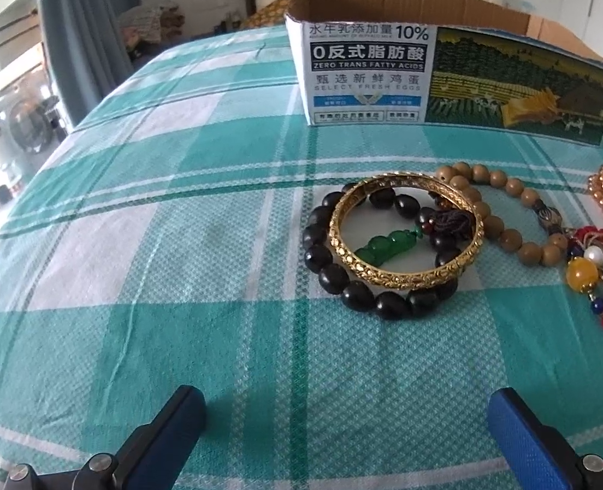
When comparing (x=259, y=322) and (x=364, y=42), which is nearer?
(x=259, y=322)

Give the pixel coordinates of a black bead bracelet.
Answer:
[348, 283]

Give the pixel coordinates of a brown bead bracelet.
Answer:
(514, 206)

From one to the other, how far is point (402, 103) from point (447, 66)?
0.144 ft

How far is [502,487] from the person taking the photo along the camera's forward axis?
0.244ft

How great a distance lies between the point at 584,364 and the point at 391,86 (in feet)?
0.675

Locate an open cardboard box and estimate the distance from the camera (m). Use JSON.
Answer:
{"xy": [457, 78], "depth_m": 0.202}

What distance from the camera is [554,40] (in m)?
0.261

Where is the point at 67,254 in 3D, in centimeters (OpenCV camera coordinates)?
(-15.1, -0.1, 17.9)

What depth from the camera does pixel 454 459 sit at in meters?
0.085

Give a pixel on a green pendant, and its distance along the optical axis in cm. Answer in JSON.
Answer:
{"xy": [389, 250], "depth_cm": 14.4}

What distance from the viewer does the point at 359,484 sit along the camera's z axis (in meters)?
0.085

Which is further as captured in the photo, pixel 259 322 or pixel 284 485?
pixel 259 322

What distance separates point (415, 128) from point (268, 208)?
0.428 ft

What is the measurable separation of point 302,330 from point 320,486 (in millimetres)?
59

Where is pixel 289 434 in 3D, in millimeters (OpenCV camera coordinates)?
(-5, 62, 99)

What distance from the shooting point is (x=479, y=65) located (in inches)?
7.48

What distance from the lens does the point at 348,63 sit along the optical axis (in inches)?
8.00

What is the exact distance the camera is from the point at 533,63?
0.178 meters

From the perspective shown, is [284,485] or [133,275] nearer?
[284,485]

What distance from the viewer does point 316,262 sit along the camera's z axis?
0.139 m
